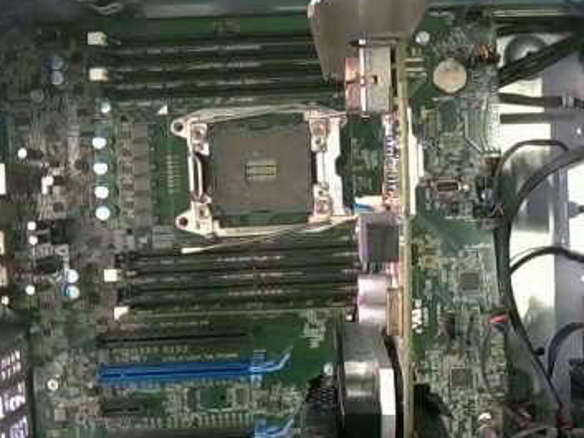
The scene depth at the spot at pixel x=15, y=367 is 0.381 m.
From the viewpoint of this photo, the spot at pixel x=103, y=38 is 0.372 m away.
The depth of the spot at pixel x=473, y=219 is 0.383 m.
In camera coordinates, the spot at pixel x=209, y=12 has a depth of 0.381 m.
Along the camera's viewing axis, the spot at pixel x=103, y=58 is 0.378 m out.
The spot at pixel x=95, y=230 lies at roughly 0.394 m from the camera.
The range from the camera to the spot at pixel x=65, y=23 is 0.385 m.
